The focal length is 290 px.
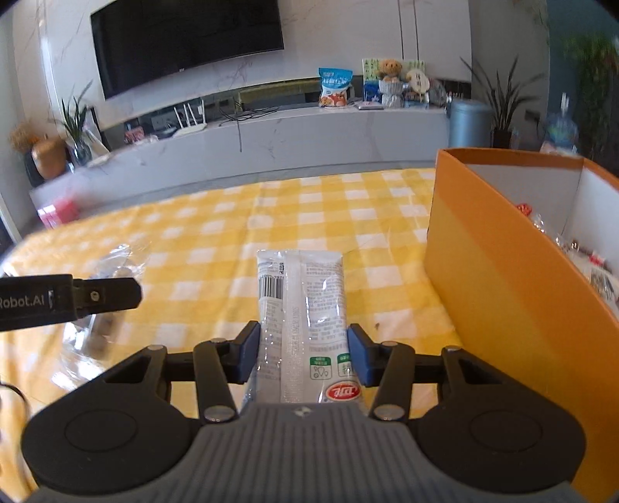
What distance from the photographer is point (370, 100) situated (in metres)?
1.46

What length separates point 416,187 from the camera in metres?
0.35

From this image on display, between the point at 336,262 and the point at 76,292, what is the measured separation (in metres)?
0.18

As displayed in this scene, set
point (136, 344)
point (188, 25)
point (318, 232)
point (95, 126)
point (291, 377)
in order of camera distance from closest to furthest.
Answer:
point (291, 377) → point (136, 344) → point (318, 232) → point (188, 25) → point (95, 126)

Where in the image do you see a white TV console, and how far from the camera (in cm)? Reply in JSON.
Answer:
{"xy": [271, 139], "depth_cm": 143.4}

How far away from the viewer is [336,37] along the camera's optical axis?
4.141 ft

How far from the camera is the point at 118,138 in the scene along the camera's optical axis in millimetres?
1635

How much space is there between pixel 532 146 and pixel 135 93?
9.300 ft

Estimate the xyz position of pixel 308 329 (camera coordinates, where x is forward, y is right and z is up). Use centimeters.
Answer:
(13.5, 0.2, -3.2)

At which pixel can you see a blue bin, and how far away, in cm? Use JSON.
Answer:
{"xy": [468, 124], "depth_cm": 114.9}

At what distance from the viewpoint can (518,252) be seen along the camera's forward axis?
0.12m

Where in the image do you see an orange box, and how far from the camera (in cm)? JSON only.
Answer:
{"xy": [503, 278], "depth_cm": 13.1}

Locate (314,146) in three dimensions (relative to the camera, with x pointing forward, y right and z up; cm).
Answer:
(145.6, 4.8, 60.9)

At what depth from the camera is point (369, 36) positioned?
4.098 feet

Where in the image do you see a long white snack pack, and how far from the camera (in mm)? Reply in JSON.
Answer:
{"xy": [301, 281], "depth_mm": 154}

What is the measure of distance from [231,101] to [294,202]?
4.985ft

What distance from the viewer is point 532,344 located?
4.19 inches

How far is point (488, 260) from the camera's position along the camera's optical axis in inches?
5.64

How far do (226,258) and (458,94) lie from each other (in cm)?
186.6

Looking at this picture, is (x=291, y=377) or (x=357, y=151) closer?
(x=291, y=377)
